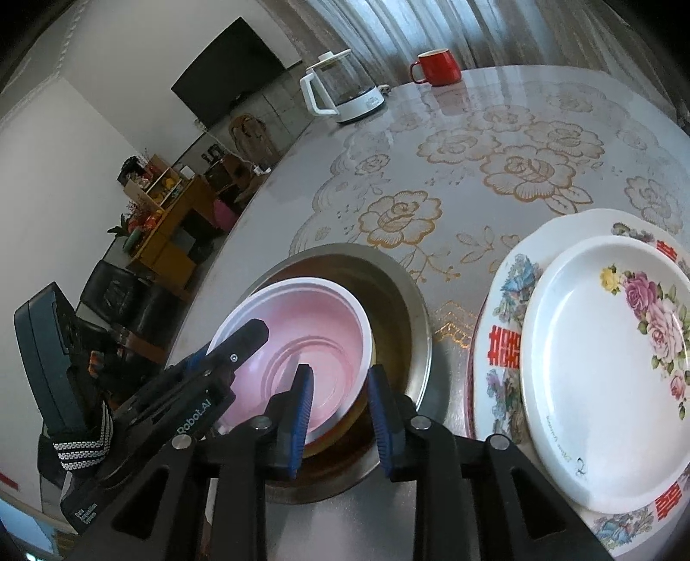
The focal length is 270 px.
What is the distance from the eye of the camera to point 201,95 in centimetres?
151.3

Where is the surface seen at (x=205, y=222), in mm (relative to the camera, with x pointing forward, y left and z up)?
(2589, 1493, 873)

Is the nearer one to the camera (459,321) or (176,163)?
(459,321)

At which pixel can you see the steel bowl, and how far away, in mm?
[410,311], 132 mm

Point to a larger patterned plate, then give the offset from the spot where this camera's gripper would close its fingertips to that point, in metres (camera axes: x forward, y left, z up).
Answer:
[500,341], offset (-0.018, -0.078, 0.017)

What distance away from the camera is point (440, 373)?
15.6 cm

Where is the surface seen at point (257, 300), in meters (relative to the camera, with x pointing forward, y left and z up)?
(0.186, 0.059, 0.000)

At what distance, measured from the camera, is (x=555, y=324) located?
108 millimetres

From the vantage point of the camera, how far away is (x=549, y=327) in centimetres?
10.7

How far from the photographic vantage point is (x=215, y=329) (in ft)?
1.039

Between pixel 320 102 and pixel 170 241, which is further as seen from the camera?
pixel 170 241

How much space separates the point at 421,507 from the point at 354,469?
2.44 inches

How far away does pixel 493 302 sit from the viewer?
0.392 feet

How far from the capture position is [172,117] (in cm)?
175.4

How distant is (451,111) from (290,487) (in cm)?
52.4

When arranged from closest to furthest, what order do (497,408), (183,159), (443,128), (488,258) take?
(497,408) < (488,258) < (443,128) < (183,159)

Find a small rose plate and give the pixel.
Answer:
[604, 367]

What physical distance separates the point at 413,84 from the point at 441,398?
74.2cm

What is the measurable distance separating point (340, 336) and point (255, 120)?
89.18 inches

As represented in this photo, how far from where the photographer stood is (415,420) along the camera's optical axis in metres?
0.078
